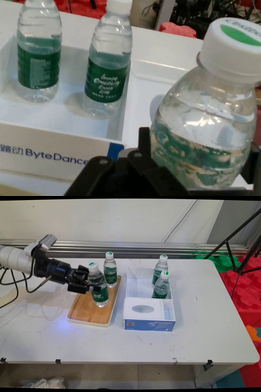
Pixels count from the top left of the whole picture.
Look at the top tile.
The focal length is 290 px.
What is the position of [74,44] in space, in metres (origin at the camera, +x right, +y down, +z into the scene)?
(-0.122, -0.116, 0.639)

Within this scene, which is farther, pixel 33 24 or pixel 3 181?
pixel 33 24

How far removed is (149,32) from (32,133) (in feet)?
1.685

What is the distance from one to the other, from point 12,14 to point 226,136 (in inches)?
26.47

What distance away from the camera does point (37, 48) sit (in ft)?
1.326

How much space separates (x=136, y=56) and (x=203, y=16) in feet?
5.749

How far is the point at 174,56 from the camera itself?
691 mm

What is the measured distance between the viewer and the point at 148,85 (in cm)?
44.0

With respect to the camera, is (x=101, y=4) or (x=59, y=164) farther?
(x=101, y=4)

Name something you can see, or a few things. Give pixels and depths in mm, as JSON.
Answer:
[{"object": "held bottle", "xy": [208, 115], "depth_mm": 142}]

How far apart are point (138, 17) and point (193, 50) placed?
1.563 m

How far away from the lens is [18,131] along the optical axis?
32.6cm

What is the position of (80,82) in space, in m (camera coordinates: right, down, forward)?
(-0.087, -0.027, 0.518)

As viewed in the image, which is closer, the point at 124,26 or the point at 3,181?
the point at 3,181

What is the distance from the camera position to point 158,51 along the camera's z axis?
27.40 inches

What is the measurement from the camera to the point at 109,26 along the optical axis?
0.390 meters

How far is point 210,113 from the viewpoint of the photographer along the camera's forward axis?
0.142 meters

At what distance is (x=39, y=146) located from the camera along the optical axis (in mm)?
339
